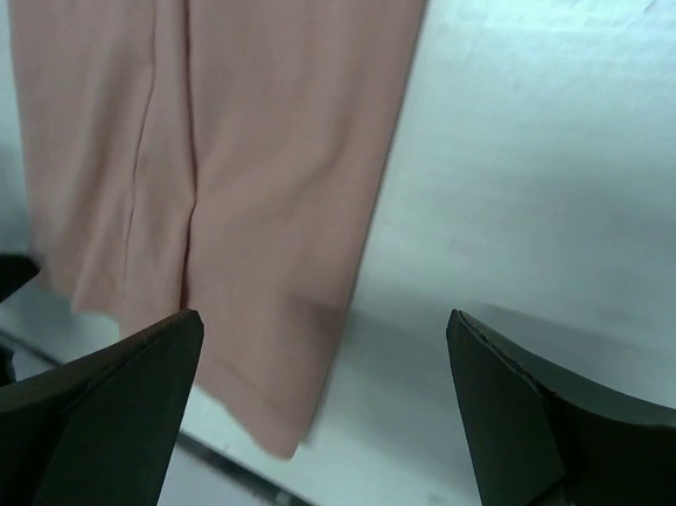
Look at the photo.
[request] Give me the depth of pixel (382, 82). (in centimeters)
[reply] 16 centimeters
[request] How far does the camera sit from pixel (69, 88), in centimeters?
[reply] 25 centimeters
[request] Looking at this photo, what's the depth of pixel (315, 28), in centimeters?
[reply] 17 centimeters
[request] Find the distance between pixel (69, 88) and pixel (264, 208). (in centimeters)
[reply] 14 centimeters
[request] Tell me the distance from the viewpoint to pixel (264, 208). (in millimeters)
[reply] 206 millimeters
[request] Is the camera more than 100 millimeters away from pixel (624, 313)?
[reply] yes
